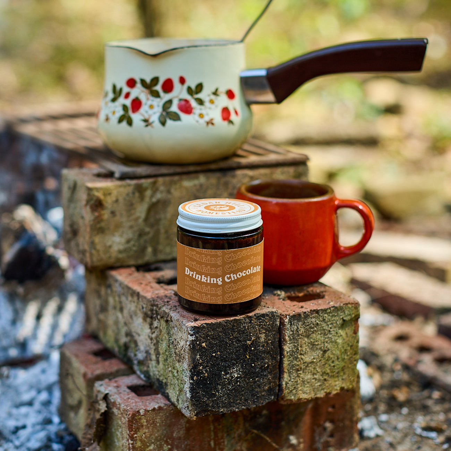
Estimate depth: the spot at pixel <275, 345>. Tell me briefly. Estimated at 724 millimetres.
What's the depth of the enamel saucepan in this frame? Tell me briefly. 814 millimetres.
Tell me if the spot at pixel <145, 239> is beyond 500 millimetres from the camera. Yes
How far apart are the amber glass jar at <220, 255> and the white metal jar lid at <219, 215> in real space, point to point? Tell me briefly. roughly 32 millimetres
What is the depth value of the red ceramic mug? Tell me briefly. It's roughly 752 millimetres from the lens.
which one is more distant the white metal jar lid or the spot at pixel <113, 364>
Tell me briefly. Probably the spot at pixel <113, 364>.
What is the distance between the camera and the amber glass jar? Tell me briefly. The camera is 674 millimetres from the amber glass jar.
